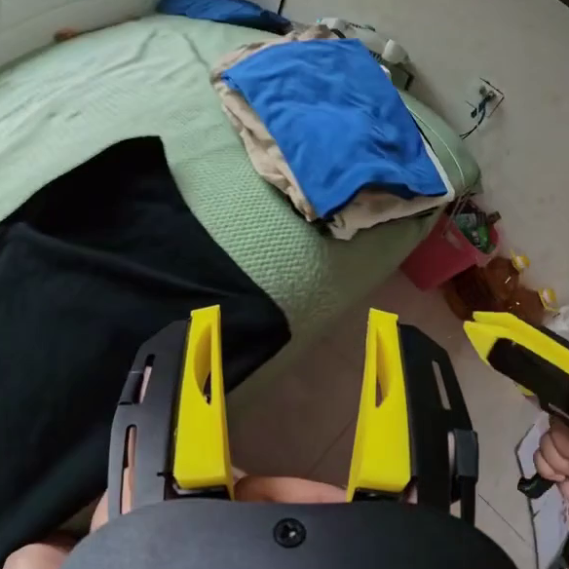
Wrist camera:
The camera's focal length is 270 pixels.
Is the camera more than 0.7 m away from the spot at pixel (255, 192)? Yes or no? No
Is the camera more than 0.5 m away from the spot at pixel (202, 257)? Yes or no? No
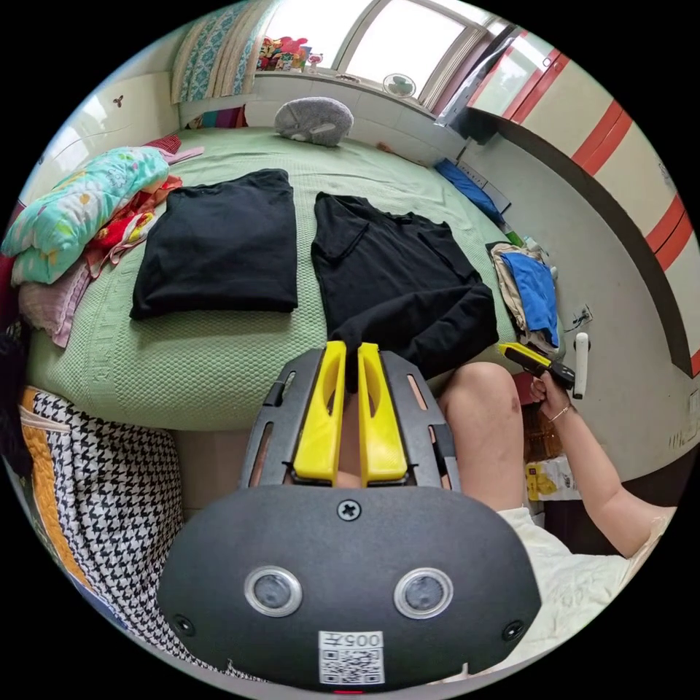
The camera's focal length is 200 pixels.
Is the camera more than 0.1 m away from the spot at pixel (268, 353)? Yes or no? Yes
Is the camera more than 0.7 m away from the spot at pixel (287, 312)? Yes or no? No
